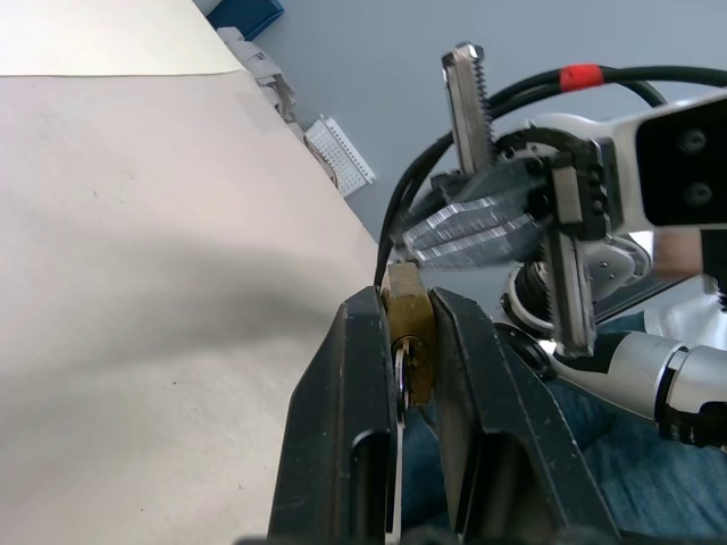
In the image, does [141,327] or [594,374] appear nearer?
[141,327]

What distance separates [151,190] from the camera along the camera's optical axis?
0.298 m

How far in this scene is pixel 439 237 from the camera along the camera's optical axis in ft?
0.451

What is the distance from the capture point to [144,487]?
7.30 inches

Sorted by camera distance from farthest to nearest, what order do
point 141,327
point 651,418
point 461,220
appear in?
point 651,418
point 141,327
point 461,220

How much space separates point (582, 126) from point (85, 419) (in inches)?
9.19

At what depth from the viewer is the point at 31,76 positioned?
0.857 feet

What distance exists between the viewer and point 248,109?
21.03 inches

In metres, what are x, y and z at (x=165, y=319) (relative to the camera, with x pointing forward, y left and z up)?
(0.246, 0.110, -0.025)

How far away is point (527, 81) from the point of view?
17.4cm

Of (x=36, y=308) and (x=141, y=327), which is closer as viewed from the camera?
(x=36, y=308)

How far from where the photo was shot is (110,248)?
241mm

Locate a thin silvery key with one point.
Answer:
(402, 372)

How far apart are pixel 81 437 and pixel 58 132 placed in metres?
0.180

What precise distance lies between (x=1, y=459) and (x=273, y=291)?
0.218 metres

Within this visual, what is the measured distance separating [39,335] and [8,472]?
56 mm

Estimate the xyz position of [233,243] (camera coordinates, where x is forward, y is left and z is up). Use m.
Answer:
(0.345, 0.100, 0.024)

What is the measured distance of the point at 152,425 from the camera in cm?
20.5
